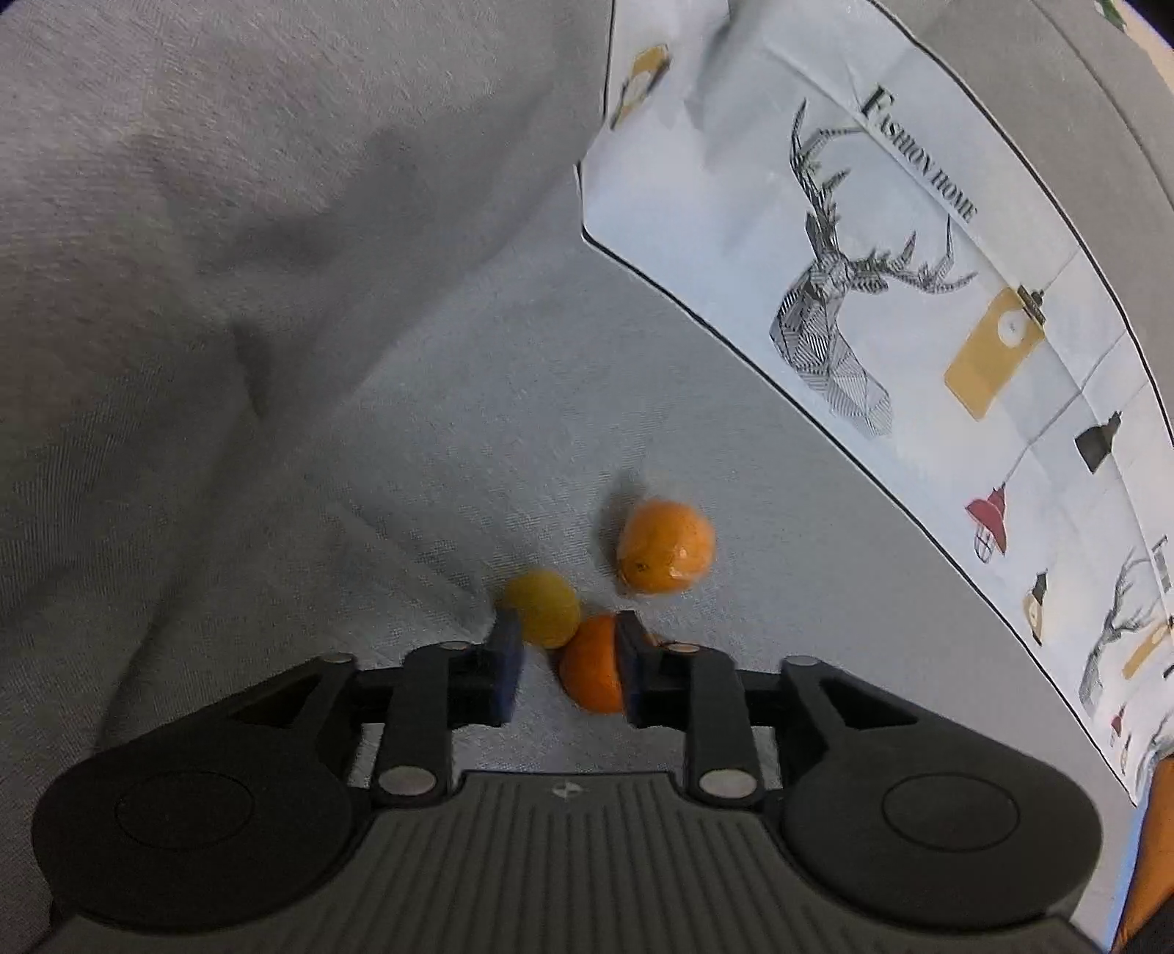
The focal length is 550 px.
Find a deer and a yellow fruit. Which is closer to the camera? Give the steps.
Deer: pixel (805, 332), depth ~ 34.3 cm
Yellow fruit: pixel (544, 597), depth ~ 18.8 cm
Depths: 18.8 < 34.3
Closer to the camera: yellow fruit
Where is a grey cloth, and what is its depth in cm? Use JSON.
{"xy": [323, 372], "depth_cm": 17.9}
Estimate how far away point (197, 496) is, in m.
0.131
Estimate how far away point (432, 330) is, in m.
0.226
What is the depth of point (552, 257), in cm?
27.0
